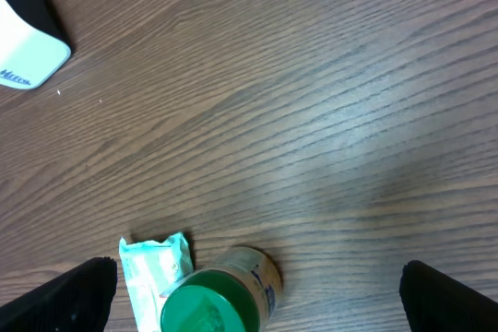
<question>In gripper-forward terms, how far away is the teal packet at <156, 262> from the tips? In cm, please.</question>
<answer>13.9 centimetres.</answer>
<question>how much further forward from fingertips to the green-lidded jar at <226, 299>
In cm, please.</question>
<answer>Approx. 6.4 centimetres.</answer>
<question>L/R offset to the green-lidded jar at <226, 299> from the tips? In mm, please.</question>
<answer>My estimate is 21 millimetres to the left.</answer>
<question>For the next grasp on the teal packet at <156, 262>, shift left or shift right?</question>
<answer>Left.</answer>
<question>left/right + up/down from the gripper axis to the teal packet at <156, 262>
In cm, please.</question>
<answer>Move the gripper 9.5 centimetres to the left and 12.4 centimetres down.</answer>
